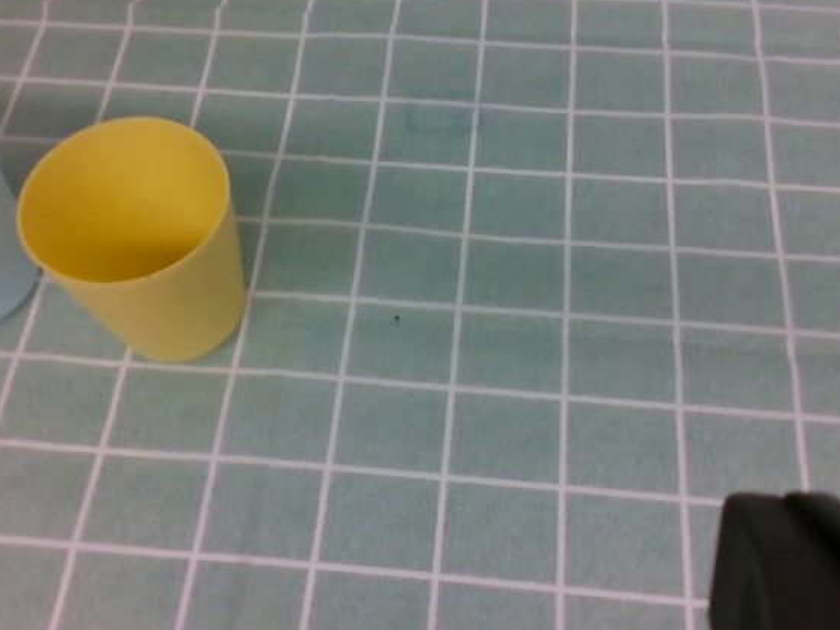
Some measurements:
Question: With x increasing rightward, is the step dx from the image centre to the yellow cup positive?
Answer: no

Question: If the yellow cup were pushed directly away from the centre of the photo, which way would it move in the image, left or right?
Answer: left

